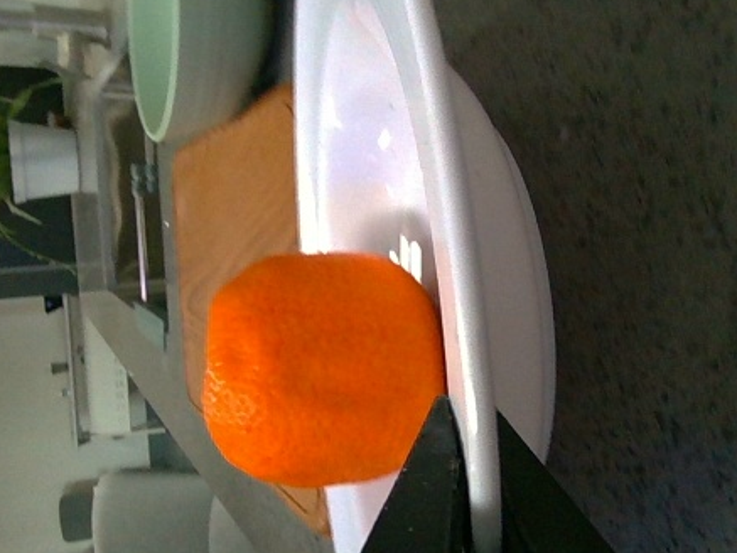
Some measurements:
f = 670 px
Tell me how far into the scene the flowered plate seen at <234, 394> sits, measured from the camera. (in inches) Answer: flowered plate not found
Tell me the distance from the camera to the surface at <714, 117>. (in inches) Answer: 5.2 in
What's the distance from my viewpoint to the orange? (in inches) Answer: 6.6 in
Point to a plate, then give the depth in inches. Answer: <353, 58>, 8.0 in
